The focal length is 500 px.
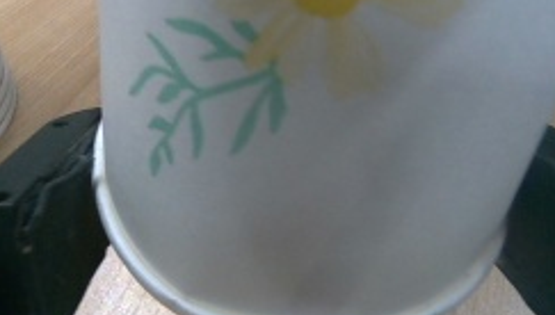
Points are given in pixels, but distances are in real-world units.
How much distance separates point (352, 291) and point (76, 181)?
0.047m

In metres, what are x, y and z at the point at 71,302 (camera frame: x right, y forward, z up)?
(-0.035, 0.083, -0.024)

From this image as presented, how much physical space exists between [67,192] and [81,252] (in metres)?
0.013

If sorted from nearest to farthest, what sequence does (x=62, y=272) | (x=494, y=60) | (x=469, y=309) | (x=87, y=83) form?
(x=494, y=60), (x=62, y=272), (x=469, y=309), (x=87, y=83)

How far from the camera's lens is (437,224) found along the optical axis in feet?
0.222

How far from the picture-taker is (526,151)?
69 mm

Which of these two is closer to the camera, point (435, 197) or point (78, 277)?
point (435, 197)

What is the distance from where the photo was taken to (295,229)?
0.064 meters

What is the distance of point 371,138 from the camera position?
0.058 m

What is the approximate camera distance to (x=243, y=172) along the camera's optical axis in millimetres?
61

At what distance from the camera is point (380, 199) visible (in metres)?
0.062

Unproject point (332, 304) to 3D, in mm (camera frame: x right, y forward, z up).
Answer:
(8, 72, -21)

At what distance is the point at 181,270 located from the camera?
0.240 ft

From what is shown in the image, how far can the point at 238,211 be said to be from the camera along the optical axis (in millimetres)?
64

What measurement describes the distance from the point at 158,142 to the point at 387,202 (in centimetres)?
3.0

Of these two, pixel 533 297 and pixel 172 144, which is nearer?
pixel 172 144

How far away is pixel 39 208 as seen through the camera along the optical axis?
0.235 ft

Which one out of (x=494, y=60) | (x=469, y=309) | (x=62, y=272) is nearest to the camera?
(x=494, y=60)

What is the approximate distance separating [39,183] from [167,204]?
0.022 metres

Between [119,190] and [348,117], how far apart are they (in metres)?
0.038

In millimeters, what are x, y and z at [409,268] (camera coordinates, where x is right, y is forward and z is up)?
(19, 71, -16)

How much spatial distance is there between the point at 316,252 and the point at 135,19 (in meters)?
0.037
